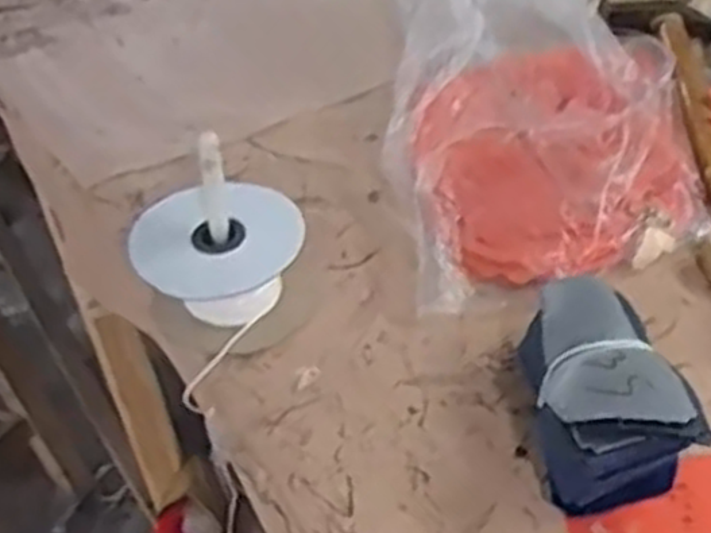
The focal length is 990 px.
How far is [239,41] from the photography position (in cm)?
80.9

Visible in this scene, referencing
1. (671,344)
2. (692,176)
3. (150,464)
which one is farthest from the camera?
(150,464)

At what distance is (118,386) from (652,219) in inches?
22.69

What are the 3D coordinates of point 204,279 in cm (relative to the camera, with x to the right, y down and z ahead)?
(-7.8, 0.8, 55.2)

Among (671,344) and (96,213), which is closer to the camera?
(671,344)

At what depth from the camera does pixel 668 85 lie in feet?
2.270

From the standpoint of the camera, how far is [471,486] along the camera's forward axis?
491 mm

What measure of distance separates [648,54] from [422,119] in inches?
7.88

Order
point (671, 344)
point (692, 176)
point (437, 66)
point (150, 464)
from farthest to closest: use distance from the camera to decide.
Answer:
point (150, 464) > point (437, 66) > point (692, 176) > point (671, 344)

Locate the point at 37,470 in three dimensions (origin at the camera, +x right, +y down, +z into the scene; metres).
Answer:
(-0.413, 0.272, 1.397)

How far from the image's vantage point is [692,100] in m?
0.672

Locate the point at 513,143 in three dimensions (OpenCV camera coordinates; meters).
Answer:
(0.104, -0.080, 0.642)

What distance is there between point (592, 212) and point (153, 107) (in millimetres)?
334

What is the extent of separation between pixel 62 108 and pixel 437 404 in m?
0.385

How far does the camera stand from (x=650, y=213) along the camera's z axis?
1.961 ft

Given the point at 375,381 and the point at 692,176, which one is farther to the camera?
the point at 692,176

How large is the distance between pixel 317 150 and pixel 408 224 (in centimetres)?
12.1

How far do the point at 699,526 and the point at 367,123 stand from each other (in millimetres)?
387

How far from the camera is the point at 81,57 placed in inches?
31.60

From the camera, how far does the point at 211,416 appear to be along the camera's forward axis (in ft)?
1.917

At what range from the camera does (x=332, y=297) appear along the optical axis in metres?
0.597

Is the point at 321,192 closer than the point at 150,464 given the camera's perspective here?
Yes

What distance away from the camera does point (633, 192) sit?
611 millimetres
